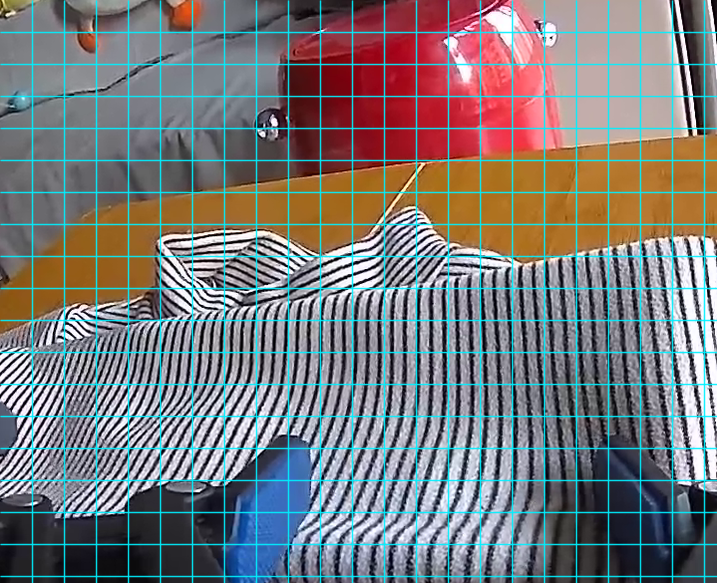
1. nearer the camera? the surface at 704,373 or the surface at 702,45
The surface at 704,373 is nearer the lens.
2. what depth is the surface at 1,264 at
I'd estimate 1362 mm.
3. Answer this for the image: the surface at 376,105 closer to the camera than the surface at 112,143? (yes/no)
yes
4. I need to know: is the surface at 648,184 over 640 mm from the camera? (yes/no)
no
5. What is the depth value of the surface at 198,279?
The depth is 275 mm.
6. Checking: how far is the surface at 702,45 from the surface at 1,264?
Close to 1291 mm.
